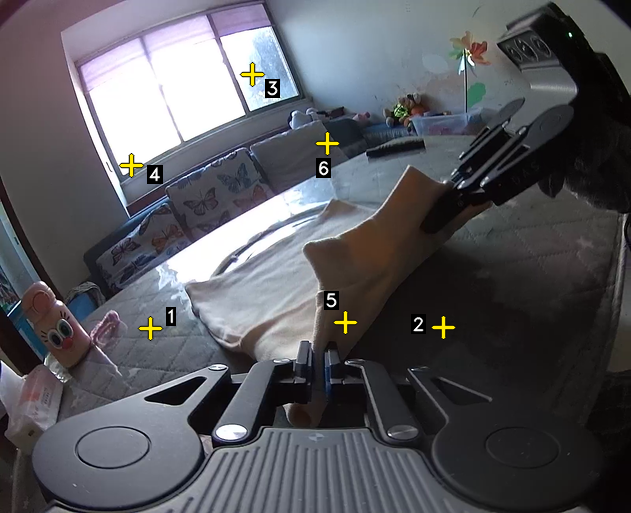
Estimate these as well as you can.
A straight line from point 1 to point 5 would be 0.34 m long.
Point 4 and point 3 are 1.55 m apart.
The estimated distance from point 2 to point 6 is 2.11 m.
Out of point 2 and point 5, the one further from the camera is point 2.
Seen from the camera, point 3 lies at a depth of 2.49 m.
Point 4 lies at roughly 2.19 m from the camera.
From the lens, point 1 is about 0.37 m away.
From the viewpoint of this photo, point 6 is 2.05 m away.
